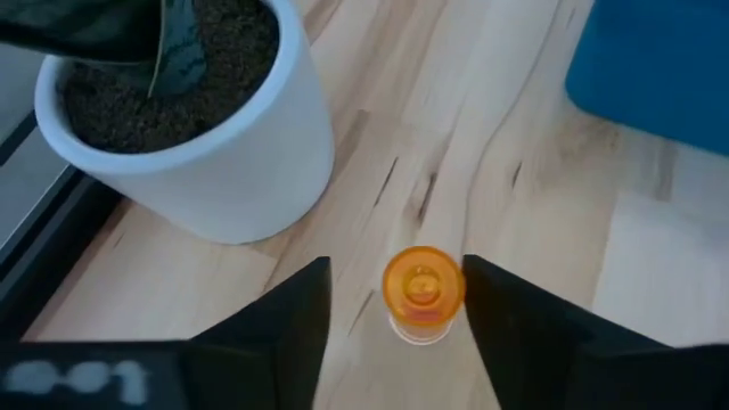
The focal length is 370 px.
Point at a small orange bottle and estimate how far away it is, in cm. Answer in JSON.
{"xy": [424, 283], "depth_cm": 10.2}
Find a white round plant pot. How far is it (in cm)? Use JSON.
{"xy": [234, 183], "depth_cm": 12.9}
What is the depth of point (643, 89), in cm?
15.3
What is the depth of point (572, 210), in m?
0.166
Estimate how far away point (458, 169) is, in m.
0.179
